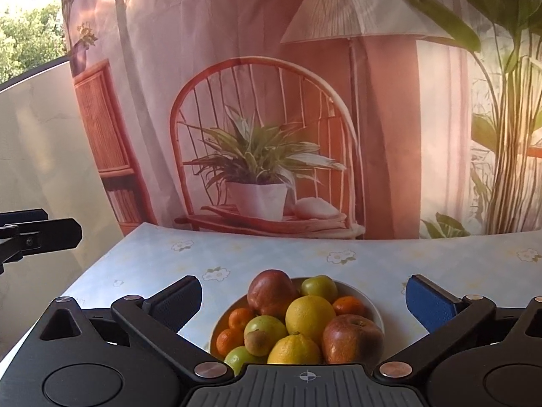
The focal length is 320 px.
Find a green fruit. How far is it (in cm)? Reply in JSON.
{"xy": [321, 287], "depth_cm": 35.9}
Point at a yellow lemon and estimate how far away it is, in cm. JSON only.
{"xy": [293, 349], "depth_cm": 26.3}
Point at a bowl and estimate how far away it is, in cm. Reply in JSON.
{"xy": [371, 307], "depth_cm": 34.3}
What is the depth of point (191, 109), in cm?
59.3
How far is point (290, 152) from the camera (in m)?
0.579
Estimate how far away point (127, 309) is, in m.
0.076
